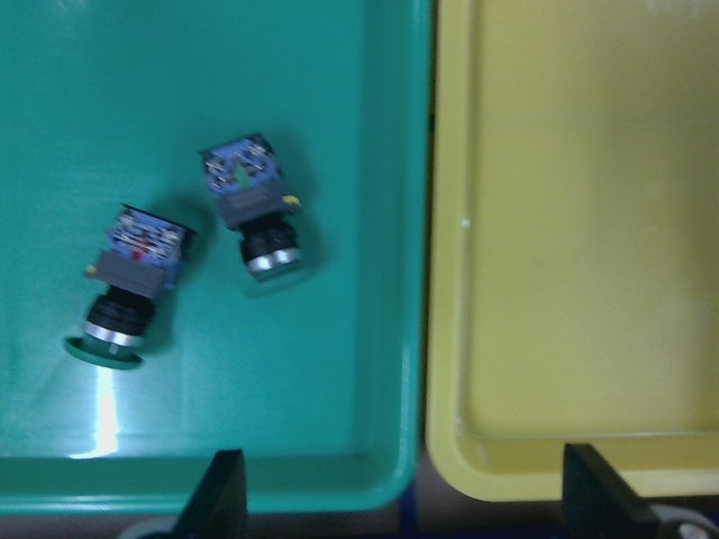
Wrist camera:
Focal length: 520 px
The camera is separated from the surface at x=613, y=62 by twenty-nine centimetres.
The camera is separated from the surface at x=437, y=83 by twenty-six centimetres.
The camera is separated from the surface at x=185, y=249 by twenty-six centimetres.
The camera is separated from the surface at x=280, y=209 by twenty-five centimetres.
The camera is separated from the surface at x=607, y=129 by twenty-nine centimetres.
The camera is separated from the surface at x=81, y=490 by twenty-six centimetres.
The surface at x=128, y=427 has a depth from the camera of twenty-eight centimetres.
